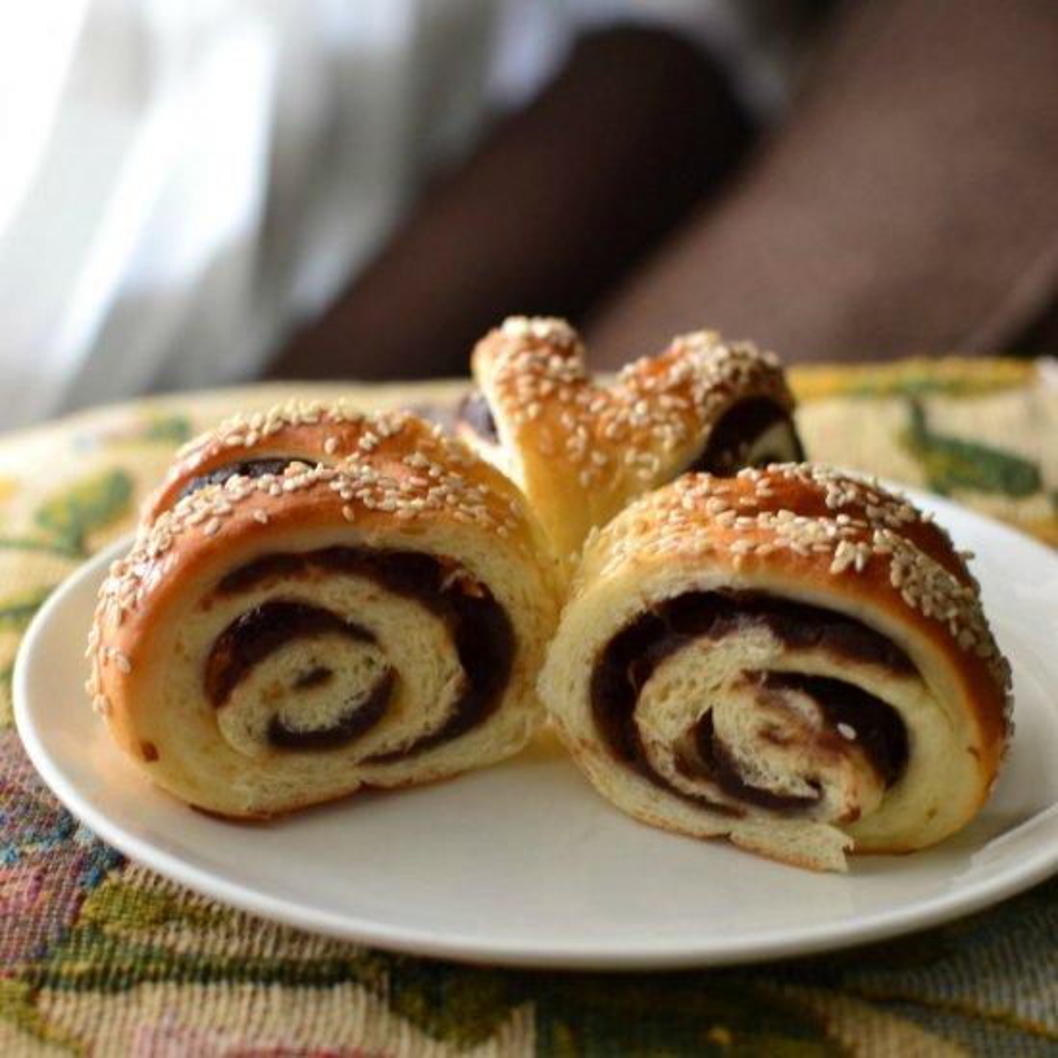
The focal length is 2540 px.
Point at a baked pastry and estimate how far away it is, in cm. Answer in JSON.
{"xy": [327, 624], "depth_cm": 37.1}
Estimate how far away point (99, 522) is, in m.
0.474
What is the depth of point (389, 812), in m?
0.374
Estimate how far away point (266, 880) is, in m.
0.354
